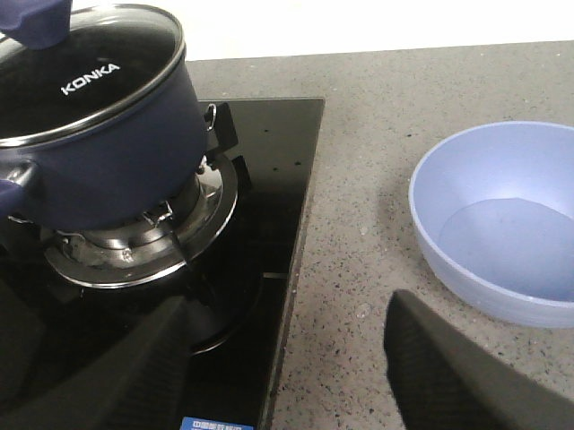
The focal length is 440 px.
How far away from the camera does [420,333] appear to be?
0.298ft

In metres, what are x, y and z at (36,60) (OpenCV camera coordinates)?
(-0.165, -0.094, 0.288)

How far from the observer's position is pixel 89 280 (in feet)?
1.163

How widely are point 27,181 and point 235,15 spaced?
383mm

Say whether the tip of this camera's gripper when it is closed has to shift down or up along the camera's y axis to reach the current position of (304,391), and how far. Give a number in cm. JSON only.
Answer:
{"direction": "down", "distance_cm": 8.7}

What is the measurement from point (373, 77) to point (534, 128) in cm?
23.6

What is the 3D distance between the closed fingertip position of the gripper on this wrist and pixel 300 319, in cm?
20.6

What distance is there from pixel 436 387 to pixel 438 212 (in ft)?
0.873

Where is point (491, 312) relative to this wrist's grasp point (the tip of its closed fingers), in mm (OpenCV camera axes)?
(115, 29, 137)

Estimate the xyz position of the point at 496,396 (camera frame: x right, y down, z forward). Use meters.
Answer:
(0.032, 0.029, 0.068)

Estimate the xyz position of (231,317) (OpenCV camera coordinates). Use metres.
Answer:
(-0.043, 0.081, 0.319)

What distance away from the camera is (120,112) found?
261 mm

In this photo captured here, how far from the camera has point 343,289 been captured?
0.328 metres

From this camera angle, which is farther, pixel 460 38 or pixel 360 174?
pixel 460 38

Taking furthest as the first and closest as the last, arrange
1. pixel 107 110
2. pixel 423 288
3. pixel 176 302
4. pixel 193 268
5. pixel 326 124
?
pixel 326 124
pixel 193 268
pixel 423 288
pixel 107 110
pixel 176 302

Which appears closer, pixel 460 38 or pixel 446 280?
pixel 446 280

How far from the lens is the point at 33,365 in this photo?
31.9 centimetres

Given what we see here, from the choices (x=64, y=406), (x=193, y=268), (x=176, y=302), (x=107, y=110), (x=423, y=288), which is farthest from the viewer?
(x=193, y=268)

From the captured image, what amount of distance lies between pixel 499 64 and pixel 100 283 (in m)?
0.463

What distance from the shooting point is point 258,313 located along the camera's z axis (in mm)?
318

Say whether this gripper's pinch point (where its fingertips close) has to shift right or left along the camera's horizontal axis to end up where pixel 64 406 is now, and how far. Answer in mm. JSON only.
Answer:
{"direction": "left", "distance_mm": 35}

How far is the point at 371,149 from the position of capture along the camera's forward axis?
1.412 ft

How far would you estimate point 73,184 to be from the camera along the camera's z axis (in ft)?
0.907

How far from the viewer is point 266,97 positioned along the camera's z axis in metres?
0.522

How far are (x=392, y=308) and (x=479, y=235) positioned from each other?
0.250 m

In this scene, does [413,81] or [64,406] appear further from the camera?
[413,81]

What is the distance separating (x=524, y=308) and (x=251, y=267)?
0.191 meters
